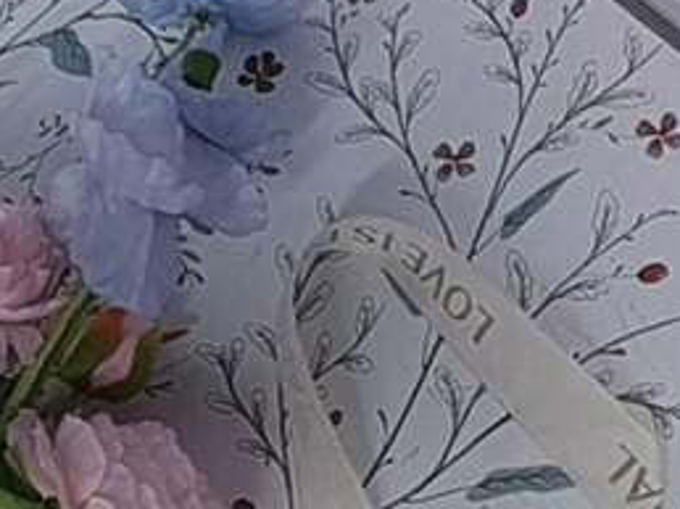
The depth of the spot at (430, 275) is 25.0cm.
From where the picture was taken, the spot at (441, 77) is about 28.0cm away.
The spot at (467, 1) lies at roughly 28.7cm from the camera.
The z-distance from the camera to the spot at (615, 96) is 25.7cm.
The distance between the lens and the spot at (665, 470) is 21.4cm.
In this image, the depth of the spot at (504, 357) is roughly 23.4cm.
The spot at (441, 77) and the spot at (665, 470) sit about 13.8cm from each other.
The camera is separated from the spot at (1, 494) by 20.1cm.
